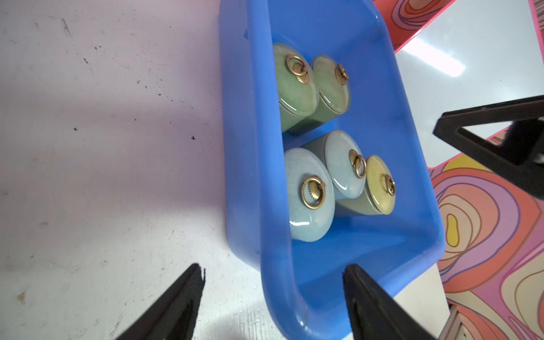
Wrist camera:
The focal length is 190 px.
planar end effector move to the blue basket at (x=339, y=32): 0.124m to the right; 0.138m up.
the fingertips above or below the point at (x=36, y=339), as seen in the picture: Above.
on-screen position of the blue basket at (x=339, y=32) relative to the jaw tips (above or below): Above.
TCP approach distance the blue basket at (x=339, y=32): 0.363m.
